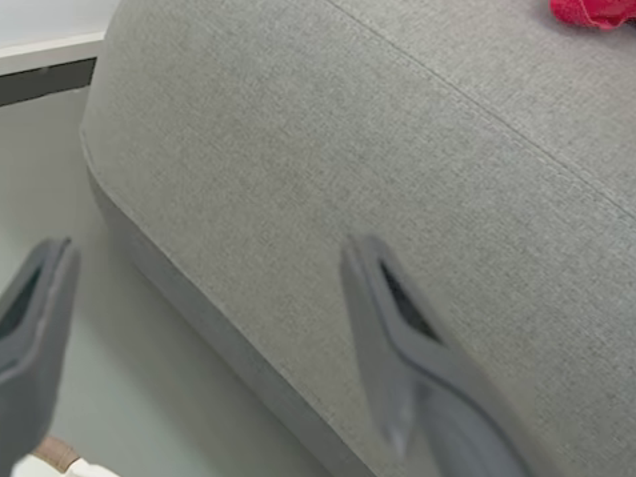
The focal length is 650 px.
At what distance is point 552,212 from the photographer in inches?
13.36

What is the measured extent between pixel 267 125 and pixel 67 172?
346mm

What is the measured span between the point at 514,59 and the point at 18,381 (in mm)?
347

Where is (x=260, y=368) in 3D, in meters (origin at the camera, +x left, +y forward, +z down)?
(0.042, 0.473, 0.093)

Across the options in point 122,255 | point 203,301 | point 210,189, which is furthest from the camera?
point 122,255

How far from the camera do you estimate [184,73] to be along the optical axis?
1.348 feet

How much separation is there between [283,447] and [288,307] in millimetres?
177

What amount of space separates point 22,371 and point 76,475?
25.6cm

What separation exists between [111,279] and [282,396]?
0.205 m

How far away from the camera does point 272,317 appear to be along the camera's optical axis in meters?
0.435

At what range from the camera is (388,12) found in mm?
375

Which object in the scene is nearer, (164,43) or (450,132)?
(450,132)

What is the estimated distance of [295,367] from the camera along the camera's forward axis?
0.443 m

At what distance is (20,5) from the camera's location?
1.986ft

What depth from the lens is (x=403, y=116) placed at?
35.9cm

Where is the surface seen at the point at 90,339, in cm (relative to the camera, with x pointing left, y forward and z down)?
(19.0, 52.7, 8.5)

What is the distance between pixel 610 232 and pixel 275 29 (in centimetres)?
20.4

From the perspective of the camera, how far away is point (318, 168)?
37.8 centimetres

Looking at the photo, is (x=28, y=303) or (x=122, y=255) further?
(x=122, y=255)

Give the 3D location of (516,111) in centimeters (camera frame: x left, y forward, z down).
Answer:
(-10.0, 35.4, -6.6)

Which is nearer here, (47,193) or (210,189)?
(210,189)

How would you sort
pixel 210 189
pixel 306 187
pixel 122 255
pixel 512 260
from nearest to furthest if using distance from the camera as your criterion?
pixel 512 260 → pixel 306 187 → pixel 210 189 → pixel 122 255

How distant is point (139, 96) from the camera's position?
439 mm
